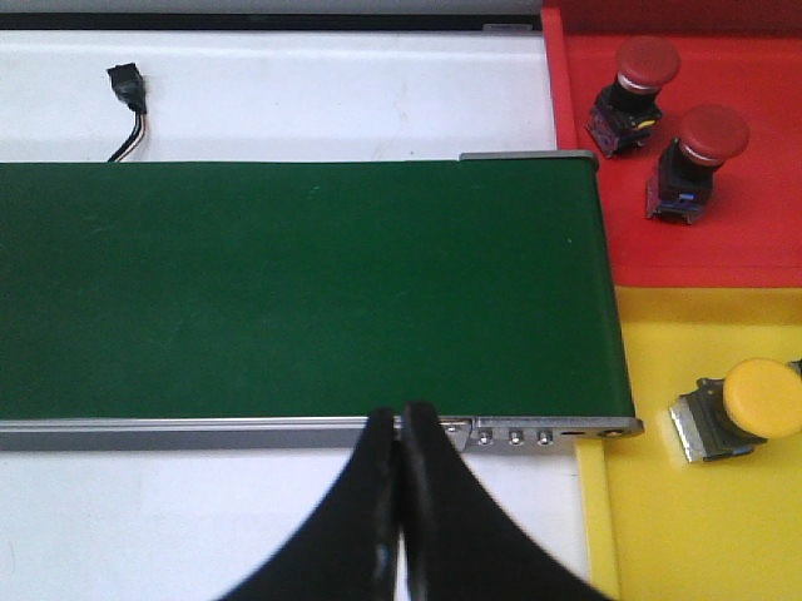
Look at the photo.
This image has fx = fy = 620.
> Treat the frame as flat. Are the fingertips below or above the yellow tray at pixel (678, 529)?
above
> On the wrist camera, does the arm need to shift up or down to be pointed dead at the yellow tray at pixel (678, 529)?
down
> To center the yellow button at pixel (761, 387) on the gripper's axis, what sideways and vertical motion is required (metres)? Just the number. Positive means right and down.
0.164, 0.074
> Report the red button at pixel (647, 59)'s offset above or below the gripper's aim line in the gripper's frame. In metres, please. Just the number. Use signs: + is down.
-0.067
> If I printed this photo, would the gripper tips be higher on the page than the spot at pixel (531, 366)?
no
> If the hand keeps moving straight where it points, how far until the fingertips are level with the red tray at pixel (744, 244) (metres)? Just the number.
0.290
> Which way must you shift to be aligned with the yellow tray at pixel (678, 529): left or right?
right
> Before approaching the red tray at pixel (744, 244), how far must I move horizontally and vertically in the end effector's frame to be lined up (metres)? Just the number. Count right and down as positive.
0.220, 0.045
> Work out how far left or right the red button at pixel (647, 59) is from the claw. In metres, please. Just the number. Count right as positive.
0.145
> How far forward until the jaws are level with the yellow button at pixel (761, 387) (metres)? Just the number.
0.156
